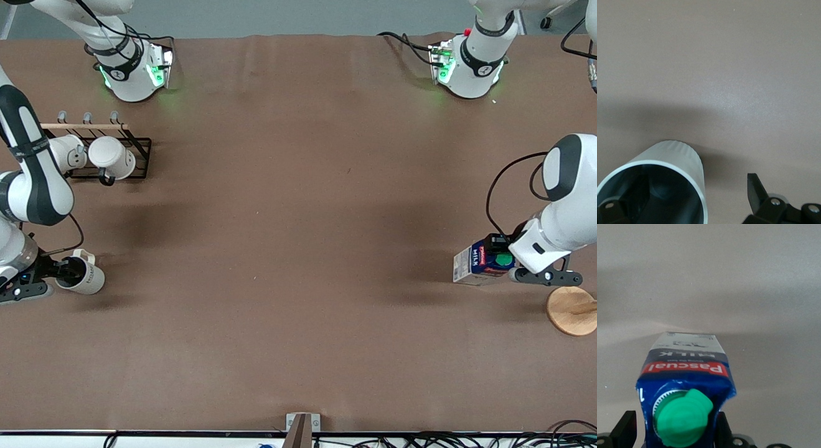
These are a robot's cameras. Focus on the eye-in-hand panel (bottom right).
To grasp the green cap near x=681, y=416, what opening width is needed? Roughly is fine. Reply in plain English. Roughly 3 cm.
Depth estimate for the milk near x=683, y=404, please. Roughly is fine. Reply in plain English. Roughly 11 cm.
